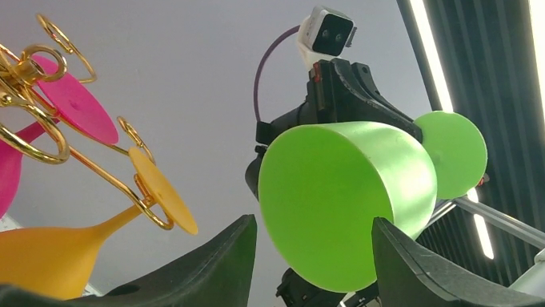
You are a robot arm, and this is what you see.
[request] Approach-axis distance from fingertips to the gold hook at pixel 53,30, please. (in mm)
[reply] 204 millimetres
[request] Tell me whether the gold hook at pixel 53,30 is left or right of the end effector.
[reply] left
